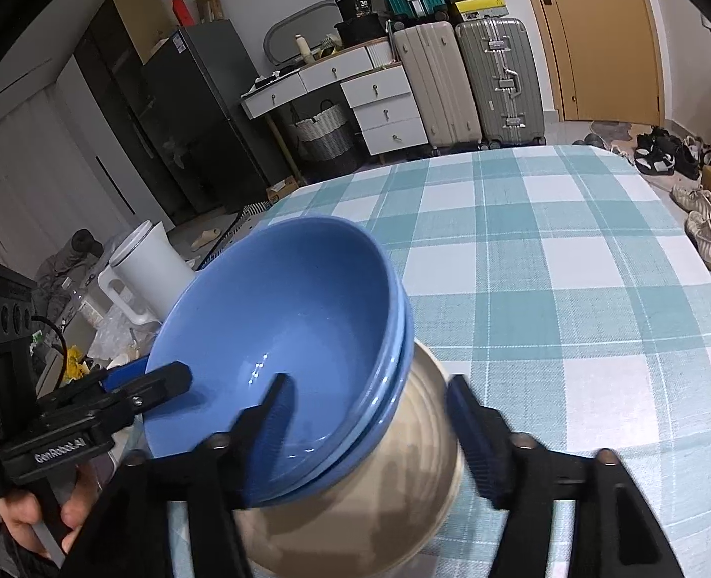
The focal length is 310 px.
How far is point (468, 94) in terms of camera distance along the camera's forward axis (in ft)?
4.613

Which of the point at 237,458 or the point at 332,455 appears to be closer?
the point at 237,458

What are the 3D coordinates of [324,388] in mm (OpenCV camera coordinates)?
(-21, 65, 192)

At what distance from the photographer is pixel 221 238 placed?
6.997ft

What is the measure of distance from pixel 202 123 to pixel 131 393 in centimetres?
242.6

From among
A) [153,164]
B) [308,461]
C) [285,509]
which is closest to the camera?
[308,461]

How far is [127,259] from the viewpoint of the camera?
0.541m

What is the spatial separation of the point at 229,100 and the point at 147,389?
2327 mm

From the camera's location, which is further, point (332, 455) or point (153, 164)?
point (153, 164)

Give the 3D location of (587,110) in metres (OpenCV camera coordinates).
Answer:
(1.747, -1.407, 1.524)

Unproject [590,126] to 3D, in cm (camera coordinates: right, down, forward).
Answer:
(170.1, -123.0, 150.3)

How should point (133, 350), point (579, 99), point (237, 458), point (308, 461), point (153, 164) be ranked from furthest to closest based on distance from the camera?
point (153, 164), point (579, 99), point (133, 350), point (308, 461), point (237, 458)

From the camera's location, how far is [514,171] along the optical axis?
43.0 centimetres

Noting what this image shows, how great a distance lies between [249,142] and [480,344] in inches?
88.93

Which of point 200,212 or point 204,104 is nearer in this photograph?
point 204,104

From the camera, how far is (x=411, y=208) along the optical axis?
45.1 cm

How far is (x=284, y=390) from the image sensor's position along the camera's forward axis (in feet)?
0.374

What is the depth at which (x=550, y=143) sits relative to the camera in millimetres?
1477

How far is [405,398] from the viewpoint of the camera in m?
0.214

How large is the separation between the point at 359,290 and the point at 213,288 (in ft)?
0.374

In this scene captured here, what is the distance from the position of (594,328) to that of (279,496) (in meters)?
0.270

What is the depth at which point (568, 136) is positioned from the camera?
1471 millimetres
